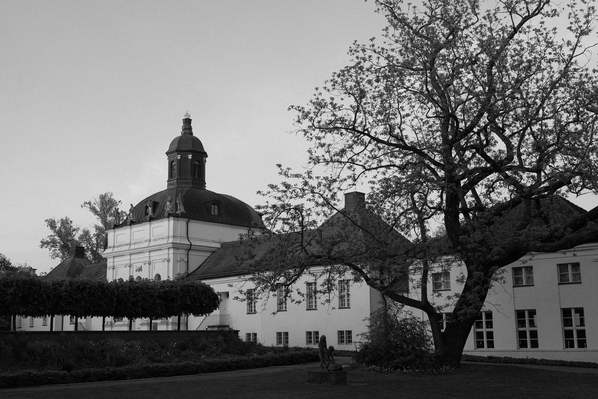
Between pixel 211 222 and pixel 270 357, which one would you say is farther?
pixel 211 222

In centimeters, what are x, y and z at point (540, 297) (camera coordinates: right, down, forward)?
(1152, 466, 3177)

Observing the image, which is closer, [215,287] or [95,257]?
[215,287]

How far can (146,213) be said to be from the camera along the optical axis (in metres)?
55.8

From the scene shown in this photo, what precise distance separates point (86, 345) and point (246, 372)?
6578 mm

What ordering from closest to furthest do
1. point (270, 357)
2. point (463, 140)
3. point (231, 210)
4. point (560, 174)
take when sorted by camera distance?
point (560, 174)
point (463, 140)
point (270, 357)
point (231, 210)

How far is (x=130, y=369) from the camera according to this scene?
24578 mm

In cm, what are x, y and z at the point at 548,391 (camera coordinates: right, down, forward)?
(698, 538, 1867)

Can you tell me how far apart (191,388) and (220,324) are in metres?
27.1

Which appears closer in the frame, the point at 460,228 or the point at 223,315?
the point at 460,228

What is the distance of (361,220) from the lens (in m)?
24.3

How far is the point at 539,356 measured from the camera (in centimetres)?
3127

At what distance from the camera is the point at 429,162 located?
73.5 ft

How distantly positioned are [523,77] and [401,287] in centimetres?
1406

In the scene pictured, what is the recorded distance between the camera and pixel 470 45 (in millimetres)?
22422

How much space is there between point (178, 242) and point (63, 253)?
27.7 metres

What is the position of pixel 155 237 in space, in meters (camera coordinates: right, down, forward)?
(-11.67, 3.09, 54.16)

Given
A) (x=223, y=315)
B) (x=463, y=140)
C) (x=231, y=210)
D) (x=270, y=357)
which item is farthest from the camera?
(x=231, y=210)

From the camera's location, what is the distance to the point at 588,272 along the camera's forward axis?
100ft

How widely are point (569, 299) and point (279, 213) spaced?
644 inches

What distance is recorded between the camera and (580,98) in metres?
21.2

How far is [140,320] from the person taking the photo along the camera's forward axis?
169 feet

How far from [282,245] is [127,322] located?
107 ft
